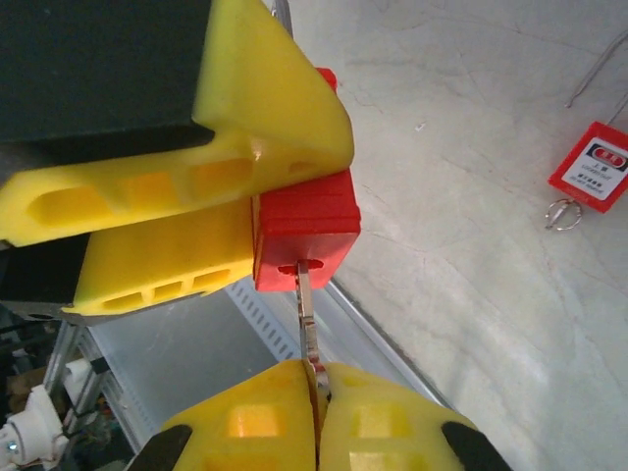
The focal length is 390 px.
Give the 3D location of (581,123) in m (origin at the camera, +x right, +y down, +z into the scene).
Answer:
(0.181, -0.076, 0.254)

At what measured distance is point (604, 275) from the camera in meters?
0.258

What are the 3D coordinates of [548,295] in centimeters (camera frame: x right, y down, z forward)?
(17.5, 4.3, 28.0)

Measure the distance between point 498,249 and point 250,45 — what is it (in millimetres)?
285

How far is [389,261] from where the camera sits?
0.352 meters

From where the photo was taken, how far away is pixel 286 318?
1.440 ft

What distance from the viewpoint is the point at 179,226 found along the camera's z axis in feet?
0.347

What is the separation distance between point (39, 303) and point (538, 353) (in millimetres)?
317

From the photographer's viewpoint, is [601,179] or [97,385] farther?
[97,385]

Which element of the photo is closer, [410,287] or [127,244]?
[127,244]

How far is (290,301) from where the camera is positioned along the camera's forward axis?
16.96 inches

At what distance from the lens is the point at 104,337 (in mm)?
723

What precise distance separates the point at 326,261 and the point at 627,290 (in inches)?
10.45

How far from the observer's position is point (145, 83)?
5.1 centimetres

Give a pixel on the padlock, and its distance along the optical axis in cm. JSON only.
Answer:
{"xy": [306, 229], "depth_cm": 7.4}

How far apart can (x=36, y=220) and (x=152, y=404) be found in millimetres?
694

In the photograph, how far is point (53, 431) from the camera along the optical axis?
86.6 cm

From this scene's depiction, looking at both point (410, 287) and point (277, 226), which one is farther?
point (410, 287)

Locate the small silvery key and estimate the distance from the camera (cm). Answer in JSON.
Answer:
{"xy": [309, 309], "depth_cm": 8.5}
